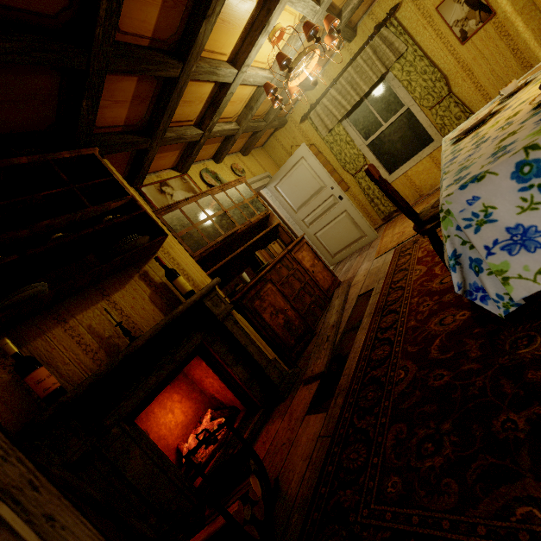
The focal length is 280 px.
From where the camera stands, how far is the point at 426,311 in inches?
80.3

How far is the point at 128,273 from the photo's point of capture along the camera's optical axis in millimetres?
2335

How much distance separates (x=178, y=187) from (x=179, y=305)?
2.12 metres

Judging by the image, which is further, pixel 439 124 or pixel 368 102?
pixel 368 102

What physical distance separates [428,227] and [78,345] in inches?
96.0

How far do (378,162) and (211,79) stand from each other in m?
3.44

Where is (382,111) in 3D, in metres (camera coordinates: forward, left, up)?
(4.78, -1.95, 2.75)

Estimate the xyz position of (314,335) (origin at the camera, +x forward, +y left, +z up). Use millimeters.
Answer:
(3240, -519, -762)

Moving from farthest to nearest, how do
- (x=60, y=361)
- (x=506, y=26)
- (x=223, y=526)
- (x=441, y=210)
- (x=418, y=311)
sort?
(x=506, y=26), (x=418, y=311), (x=60, y=361), (x=223, y=526), (x=441, y=210)

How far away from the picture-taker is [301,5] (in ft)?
9.35

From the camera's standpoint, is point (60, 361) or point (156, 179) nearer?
point (60, 361)

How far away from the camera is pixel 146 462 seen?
177 cm

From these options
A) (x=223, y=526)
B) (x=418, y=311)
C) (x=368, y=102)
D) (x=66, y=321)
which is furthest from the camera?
(x=368, y=102)

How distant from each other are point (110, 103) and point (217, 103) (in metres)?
1.33

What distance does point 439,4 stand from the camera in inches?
150

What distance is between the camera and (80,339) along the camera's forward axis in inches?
75.2

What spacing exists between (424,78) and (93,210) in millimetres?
4875

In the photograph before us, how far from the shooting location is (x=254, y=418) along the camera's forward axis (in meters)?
2.38

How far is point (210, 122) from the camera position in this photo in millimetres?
3483

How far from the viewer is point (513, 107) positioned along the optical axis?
4.25 ft

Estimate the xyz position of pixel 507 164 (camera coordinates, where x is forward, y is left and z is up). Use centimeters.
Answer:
(76, -66, 29)

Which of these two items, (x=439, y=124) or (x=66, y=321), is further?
(x=439, y=124)

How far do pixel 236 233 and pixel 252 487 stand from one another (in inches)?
104
